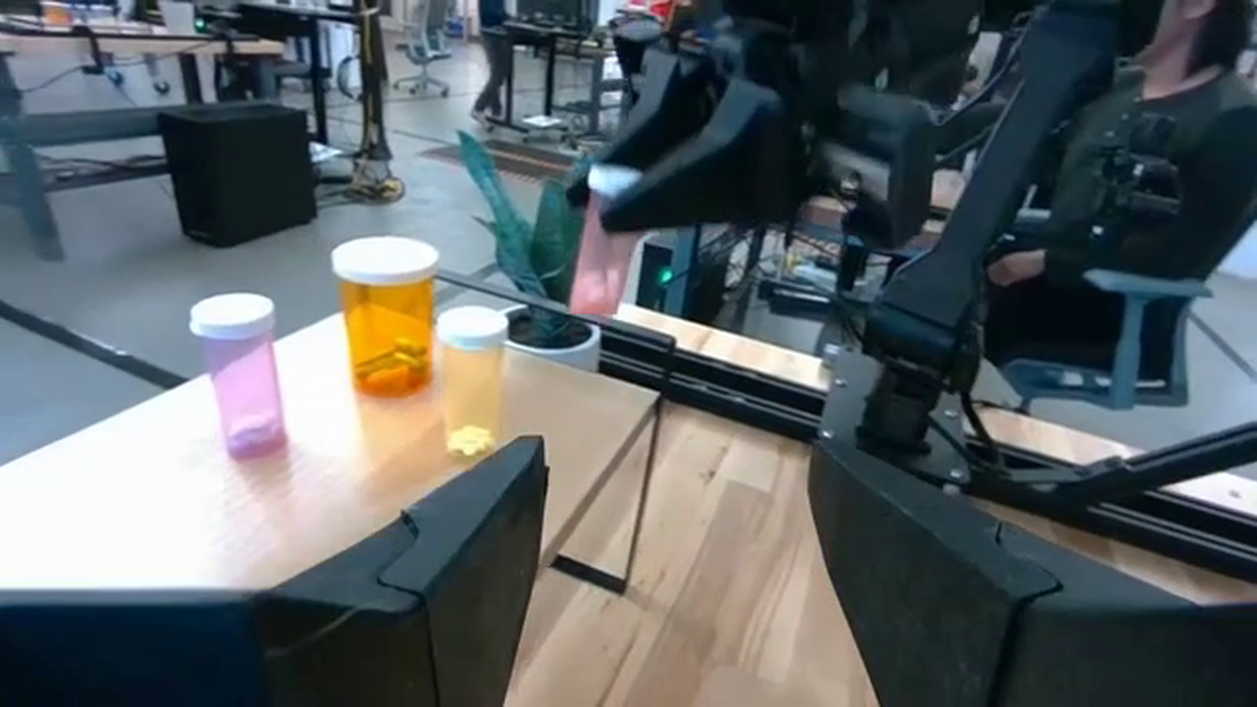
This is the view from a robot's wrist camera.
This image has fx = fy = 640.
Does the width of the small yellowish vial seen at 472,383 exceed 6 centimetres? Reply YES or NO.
NO

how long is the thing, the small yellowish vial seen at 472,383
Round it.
roughly 7 centimetres

